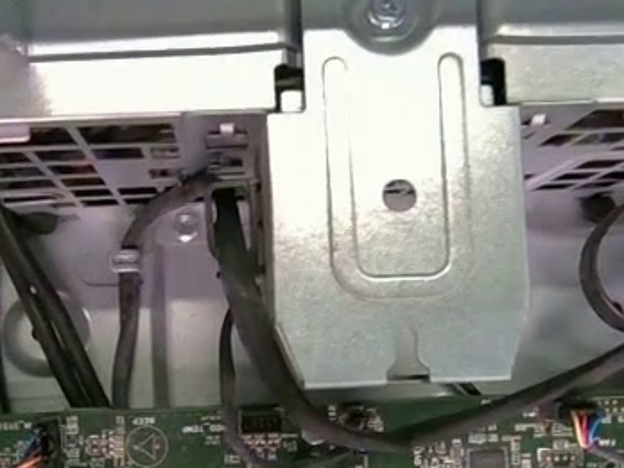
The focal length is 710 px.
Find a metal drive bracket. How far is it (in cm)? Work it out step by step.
Pixel: (397, 234)
Opposite edges: (269, 161), (518, 149)
Apparent span = √((518 - 269)² + (161 - 149)²) = 249 px
Actual span ≈ 4.8 cm
Depth = focal length × actual span / apparent span = 710 × 4.8 / 249 = 13.7 cm
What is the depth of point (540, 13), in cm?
13.6
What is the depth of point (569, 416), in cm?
20.1
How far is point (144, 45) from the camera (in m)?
0.136
